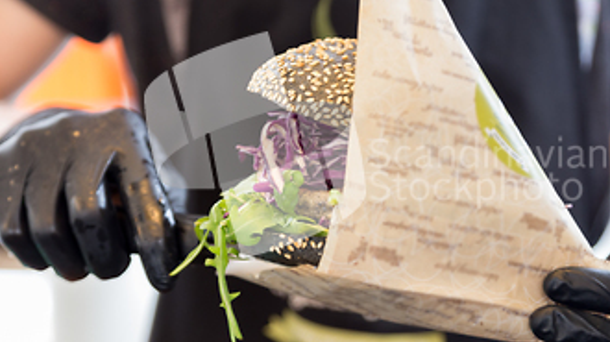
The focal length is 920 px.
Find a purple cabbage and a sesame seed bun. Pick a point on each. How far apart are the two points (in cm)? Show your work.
Purple cabbage: pixel (298, 154), depth: about 42.2 cm
Sesame seed bun: pixel (311, 80), depth: about 41.3 cm
Gap across the image: about 3.4 cm
Depth gap = 42.2 - 41.3 = 0.9 cm
Straight-line distance = sqrt(gap across the image^2 + depth gap^2) = sqrt(3.4^2 + 0.9^2) = 3.5 cm
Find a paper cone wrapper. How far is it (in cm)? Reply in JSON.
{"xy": [433, 174], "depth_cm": 41.5}
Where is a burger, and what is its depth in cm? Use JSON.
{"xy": [287, 165], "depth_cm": 42.7}
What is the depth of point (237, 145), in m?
0.424
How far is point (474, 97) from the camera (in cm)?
40.8
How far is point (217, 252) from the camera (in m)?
0.450
